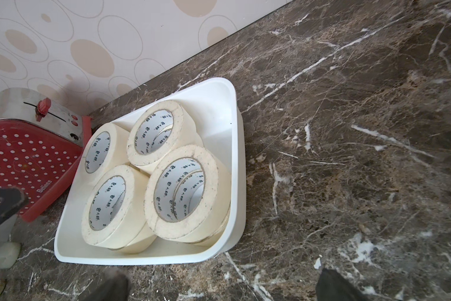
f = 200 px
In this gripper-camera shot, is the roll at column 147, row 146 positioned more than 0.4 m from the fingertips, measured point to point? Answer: No
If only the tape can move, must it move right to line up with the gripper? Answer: Yes
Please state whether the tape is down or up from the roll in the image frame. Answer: Down
